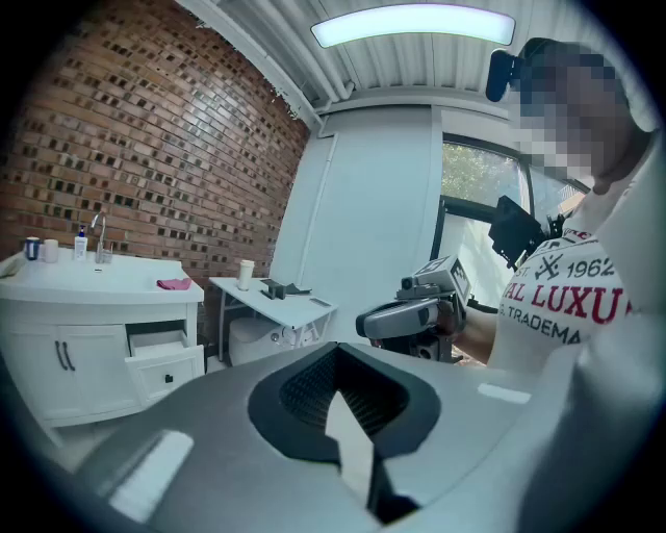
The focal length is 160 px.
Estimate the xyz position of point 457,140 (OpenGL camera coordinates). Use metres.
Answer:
(1.309, 1.334, -1.145)

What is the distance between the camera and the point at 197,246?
901 millimetres

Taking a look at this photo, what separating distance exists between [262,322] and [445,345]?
1310mm

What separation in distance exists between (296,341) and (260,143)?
1.645m

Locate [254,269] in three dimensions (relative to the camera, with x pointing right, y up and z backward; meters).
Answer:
(-0.774, -0.044, -1.410)

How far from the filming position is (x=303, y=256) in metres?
1.419

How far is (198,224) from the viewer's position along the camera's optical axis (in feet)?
2.886

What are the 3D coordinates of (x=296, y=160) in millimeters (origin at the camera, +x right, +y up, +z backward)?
(-448, 1204, -1593)

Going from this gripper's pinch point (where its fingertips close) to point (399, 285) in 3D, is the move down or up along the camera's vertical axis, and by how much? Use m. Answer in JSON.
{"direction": "down", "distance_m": 0.103}

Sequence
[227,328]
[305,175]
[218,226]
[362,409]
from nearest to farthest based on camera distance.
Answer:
[362,409]
[218,226]
[227,328]
[305,175]

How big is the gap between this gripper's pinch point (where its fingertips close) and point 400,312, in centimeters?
9.2

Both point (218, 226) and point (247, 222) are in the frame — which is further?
point (247, 222)

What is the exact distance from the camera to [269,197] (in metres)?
1.398

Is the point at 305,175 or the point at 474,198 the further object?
the point at 305,175

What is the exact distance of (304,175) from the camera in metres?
1.595

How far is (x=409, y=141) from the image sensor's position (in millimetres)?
1187

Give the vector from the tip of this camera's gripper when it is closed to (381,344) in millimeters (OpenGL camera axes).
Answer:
(59, -61, -95)

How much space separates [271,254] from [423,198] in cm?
151.1

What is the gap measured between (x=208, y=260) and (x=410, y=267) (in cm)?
151.3

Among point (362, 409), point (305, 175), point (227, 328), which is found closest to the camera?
point (362, 409)

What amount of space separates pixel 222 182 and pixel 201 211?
0.276 metres

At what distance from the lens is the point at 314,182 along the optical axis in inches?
59.87

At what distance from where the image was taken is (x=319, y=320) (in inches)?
43.14

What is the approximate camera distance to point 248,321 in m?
1.140

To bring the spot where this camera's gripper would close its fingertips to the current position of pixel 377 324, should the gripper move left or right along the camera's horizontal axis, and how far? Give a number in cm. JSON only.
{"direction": "right", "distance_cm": 4.0}

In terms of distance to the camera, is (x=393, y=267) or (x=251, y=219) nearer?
(x=393, y=267)

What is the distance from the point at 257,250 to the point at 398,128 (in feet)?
6.190
